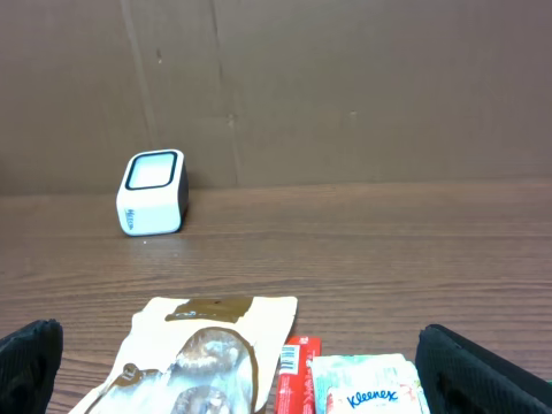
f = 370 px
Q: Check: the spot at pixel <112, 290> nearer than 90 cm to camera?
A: yes
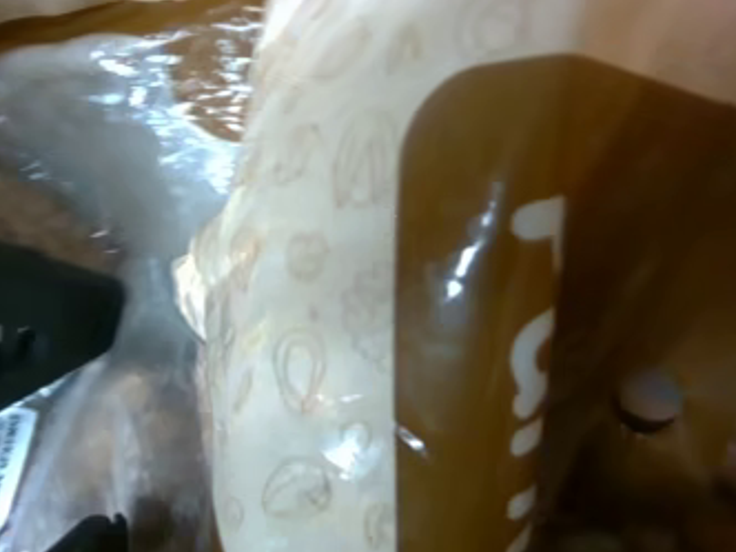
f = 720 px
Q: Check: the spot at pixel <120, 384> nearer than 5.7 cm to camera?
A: no
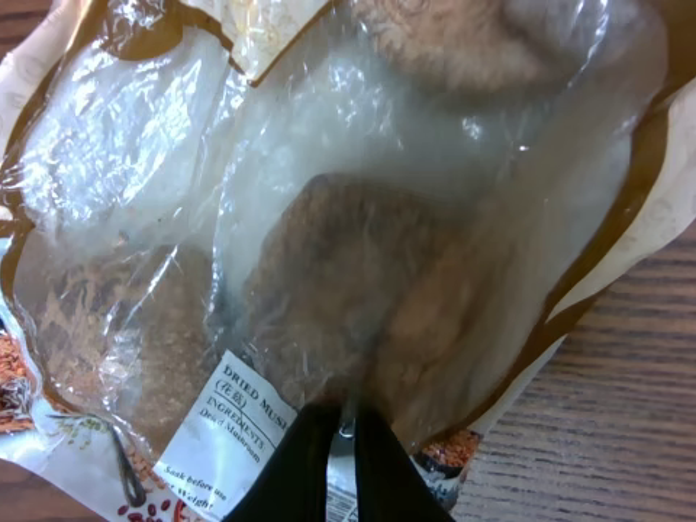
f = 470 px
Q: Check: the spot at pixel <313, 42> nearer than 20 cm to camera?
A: yes
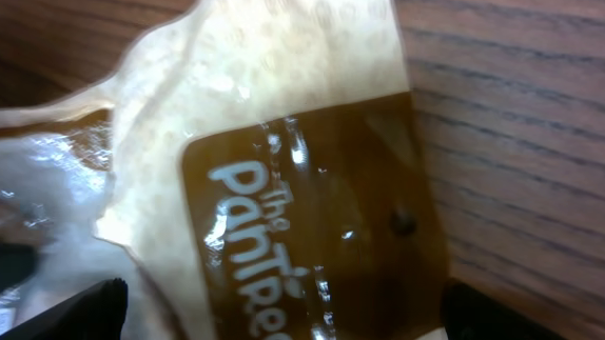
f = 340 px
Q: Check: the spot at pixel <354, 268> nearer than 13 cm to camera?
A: yes
